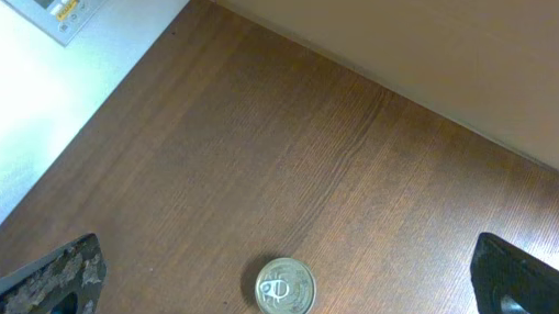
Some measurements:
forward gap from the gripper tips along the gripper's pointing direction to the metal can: 24.5 cm.
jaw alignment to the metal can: Left: 0.8 cm, down: 30.3 cm.
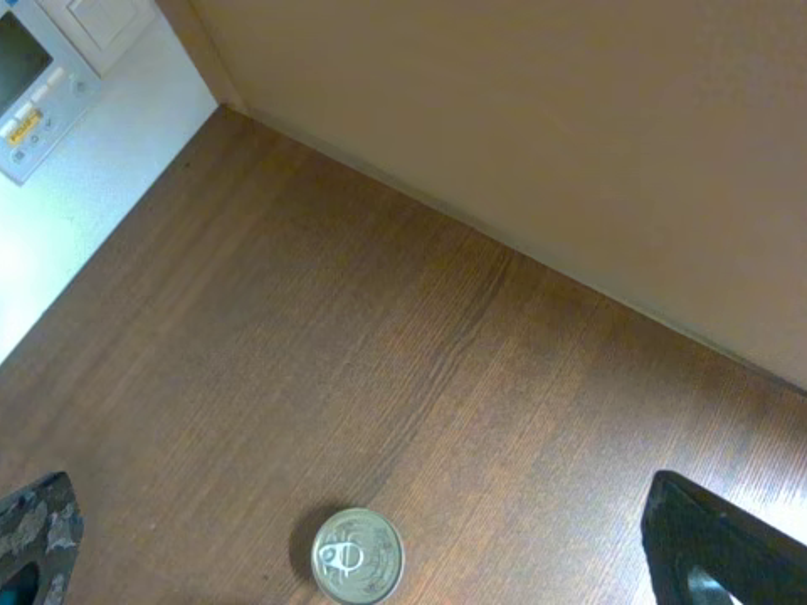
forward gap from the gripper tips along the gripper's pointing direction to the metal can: 24.5 cm.
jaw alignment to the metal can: Left: 0.8 cm, down: 30.3 cm.
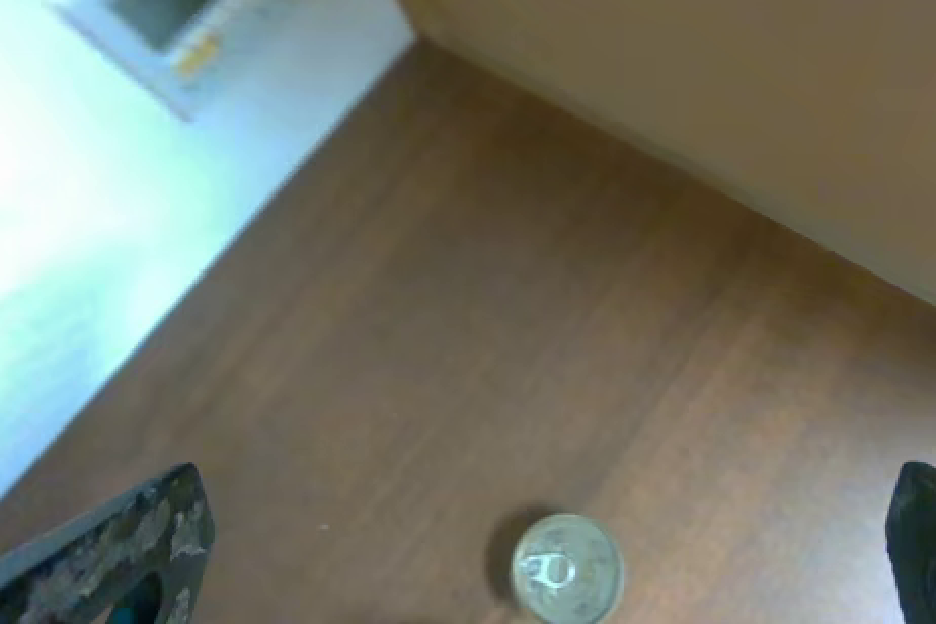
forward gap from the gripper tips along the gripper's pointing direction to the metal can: 25.2 cm.
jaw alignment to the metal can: Right: 0.7 cm, down: 30.9 cm.
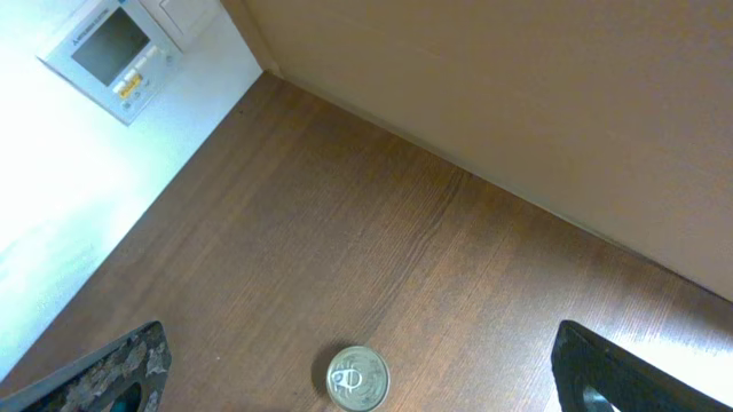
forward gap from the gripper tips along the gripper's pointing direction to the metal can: 24.8 cm.
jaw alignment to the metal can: Left: 0.8 cm, down: 30.0 cm.
